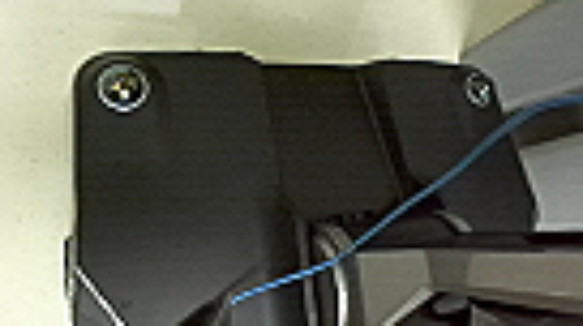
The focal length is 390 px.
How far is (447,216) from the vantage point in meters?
0.447

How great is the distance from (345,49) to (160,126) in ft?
1.993

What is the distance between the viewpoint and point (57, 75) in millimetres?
686

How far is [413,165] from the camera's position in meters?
0.549

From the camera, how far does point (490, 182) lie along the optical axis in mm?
598

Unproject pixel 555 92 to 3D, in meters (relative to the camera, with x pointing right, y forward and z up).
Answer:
(0.569, 0.843, 0.153)

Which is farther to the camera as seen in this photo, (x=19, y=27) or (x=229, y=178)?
(x=19, y=27)

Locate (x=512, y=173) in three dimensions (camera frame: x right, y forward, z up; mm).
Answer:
(350, 623, -17)

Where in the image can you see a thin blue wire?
[447,178]

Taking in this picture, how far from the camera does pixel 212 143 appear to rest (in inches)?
18.06

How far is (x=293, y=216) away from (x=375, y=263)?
0.110m

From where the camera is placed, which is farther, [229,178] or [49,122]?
[49,122]

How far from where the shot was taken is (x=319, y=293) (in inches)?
15.60

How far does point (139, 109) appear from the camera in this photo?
0.444 meters

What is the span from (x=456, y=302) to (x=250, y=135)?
28.0 centimetres

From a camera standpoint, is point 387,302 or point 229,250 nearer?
point 387,302

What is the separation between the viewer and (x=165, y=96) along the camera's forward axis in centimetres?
45.7

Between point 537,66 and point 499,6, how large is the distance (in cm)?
39.1
